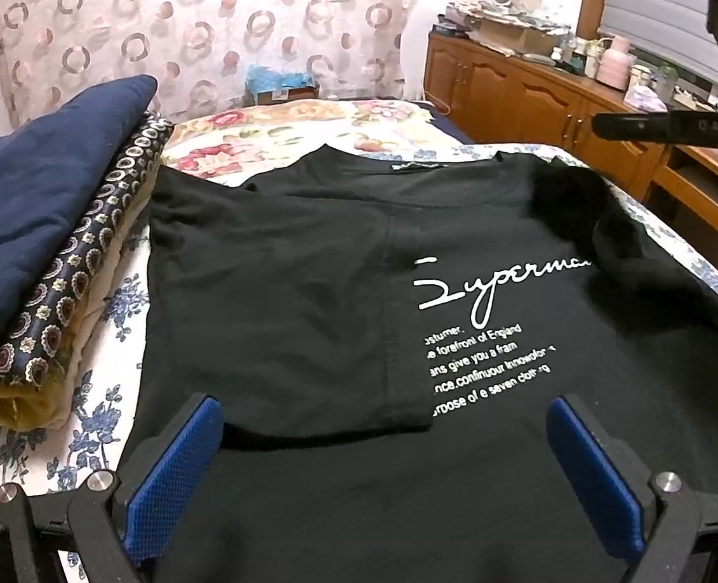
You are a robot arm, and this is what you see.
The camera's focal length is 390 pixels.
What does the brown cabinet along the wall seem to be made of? Wood
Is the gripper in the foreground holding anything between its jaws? No, its jaws are open and nothing is gripped between them.
In terms of distance from the camera, by what margin does the cluttered wooden cabinet at pixel (551, 99) exceed the black T-shirt at pixel (327, 270)? Give it in mm. 1035 millimetres.
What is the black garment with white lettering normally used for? Wearing on the upper body
